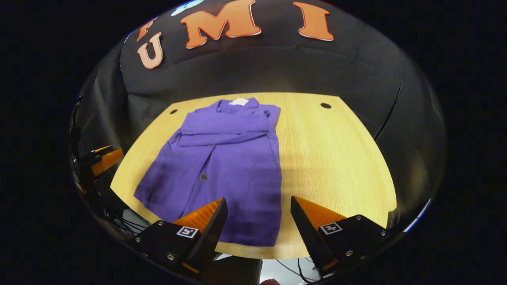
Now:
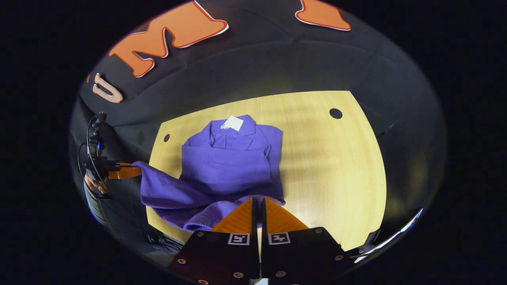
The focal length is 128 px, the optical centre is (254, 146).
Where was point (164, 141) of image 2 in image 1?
[170, 113]
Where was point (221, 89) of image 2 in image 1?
[238, 76]
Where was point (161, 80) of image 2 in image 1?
[200, 56]
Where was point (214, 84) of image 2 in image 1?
[235, 70]
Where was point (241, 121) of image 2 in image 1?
[246, 100]
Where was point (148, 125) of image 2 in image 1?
[159, 103]
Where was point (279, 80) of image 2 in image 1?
[283, 77]
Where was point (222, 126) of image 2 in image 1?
[229, 103]
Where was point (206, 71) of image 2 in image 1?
[235, 58]
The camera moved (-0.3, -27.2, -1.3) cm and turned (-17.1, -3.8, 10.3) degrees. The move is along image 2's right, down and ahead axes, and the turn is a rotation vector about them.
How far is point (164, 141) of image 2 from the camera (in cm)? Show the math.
Match in image 1: (170, 113)
Lens distortion: too large to triangulate
Depth ≈ 58.6 cm
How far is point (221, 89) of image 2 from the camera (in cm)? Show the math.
Match in image 1: (238, 76)
Lens distortion: too large to triangulate
Depth ≈ 42.7 cm
